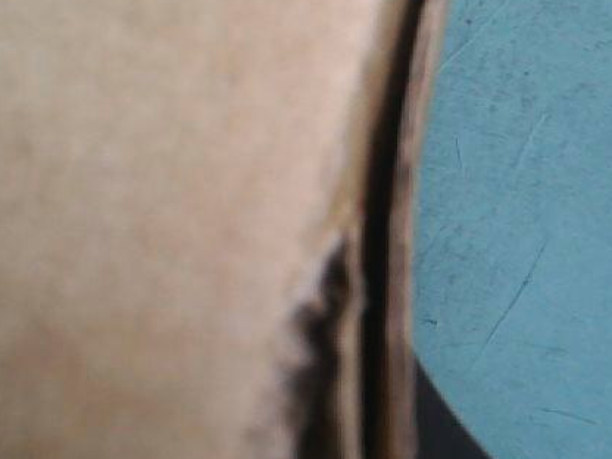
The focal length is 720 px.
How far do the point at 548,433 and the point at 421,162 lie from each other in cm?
10.6

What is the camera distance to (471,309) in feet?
0.849

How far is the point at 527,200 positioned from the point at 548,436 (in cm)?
8.3

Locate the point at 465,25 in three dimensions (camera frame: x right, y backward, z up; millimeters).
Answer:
(64, -285, 81)

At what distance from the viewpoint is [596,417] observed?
0.816 feet

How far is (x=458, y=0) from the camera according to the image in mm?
288

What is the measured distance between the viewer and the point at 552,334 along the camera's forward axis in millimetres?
255

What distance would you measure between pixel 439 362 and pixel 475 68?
115 mm

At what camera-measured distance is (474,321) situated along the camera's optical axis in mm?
258

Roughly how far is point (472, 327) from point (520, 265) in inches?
1.13

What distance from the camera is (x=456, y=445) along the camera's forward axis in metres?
0.086

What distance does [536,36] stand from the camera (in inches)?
11.13

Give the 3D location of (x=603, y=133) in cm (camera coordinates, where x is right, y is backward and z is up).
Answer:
(11.4, -27.2, 3.7)

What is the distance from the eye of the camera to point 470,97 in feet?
0.911

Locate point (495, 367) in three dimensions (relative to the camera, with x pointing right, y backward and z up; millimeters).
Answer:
(66, -254, -48)

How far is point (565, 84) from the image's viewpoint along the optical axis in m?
0.277

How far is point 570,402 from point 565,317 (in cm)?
2.9
